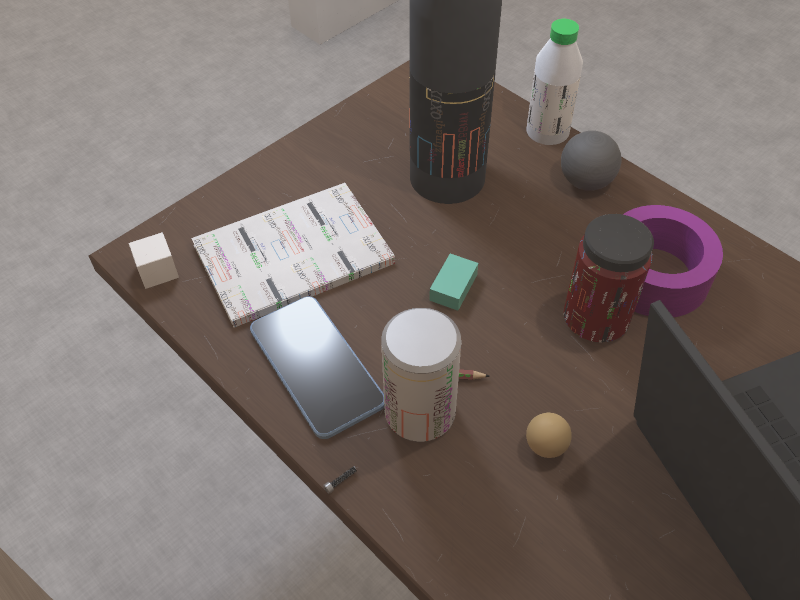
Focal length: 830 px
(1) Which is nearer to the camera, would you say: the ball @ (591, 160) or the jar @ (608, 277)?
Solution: It's the jar.
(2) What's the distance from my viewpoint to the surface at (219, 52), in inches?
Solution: Roughly 90.9 in from the viewpoint.
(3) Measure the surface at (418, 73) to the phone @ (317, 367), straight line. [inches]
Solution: Close to 12.1 in.
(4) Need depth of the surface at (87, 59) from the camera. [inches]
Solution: The depth is 90.4 in.
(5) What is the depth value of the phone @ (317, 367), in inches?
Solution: That's 31.6 in.
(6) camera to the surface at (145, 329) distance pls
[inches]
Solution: About 68.0 in from the camera.
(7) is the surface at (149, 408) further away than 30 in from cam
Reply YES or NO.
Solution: YES
